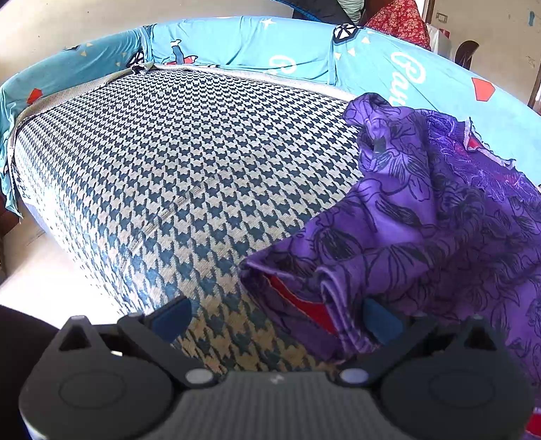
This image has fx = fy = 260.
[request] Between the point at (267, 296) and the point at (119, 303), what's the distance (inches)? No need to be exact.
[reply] Roughly 7in in a straight line.
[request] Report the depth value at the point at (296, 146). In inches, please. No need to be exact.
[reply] The depth is 14in.
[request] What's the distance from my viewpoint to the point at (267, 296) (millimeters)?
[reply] About 188mm.
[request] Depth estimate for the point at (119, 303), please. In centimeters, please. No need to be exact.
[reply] It's roughly 24cm from the lens.
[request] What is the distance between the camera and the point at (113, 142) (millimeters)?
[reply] Its depth is about 360mm.
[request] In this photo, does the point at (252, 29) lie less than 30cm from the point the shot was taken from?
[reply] no
